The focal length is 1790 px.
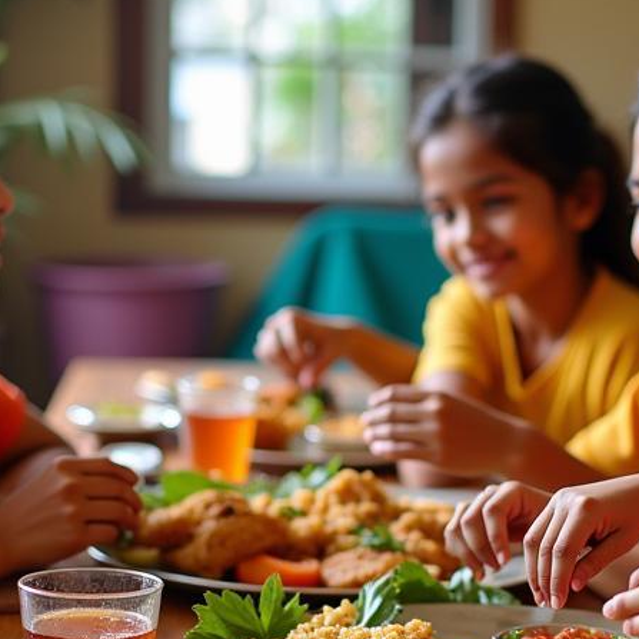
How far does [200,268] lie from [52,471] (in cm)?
439

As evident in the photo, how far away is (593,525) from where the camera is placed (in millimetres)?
1333

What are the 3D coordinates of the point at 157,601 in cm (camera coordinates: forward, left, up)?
(130, 12, -21)

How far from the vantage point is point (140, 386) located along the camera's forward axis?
124 inches

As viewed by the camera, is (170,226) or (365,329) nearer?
(365,329)

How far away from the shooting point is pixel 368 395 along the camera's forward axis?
9.88 ft

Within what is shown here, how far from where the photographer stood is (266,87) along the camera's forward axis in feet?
21.6

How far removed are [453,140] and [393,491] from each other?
0.89 meters

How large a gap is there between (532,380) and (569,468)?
843 mm

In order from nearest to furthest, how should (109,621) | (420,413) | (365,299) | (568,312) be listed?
(109,621), (420,413), (568,312), (365,299)

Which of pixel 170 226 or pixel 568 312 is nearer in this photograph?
pixel 568 312

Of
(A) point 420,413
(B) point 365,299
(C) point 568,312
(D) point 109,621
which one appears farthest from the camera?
(B) point 365,299

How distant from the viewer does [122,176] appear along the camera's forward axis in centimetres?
639

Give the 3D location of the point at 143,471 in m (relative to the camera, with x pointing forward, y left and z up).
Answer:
(2.26, 0.22, -0.19)

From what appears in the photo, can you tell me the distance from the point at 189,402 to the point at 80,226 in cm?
417

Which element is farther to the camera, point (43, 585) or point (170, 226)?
point (170, 226)

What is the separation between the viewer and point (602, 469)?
2.32 metres

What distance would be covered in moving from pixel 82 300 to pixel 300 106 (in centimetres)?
124

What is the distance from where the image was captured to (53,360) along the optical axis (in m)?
6.10

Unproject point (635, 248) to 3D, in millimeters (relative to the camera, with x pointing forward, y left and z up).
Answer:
(2198, -390, 89)

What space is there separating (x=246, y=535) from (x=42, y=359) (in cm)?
478

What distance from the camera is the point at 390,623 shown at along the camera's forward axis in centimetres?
138

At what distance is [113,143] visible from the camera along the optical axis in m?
5.73
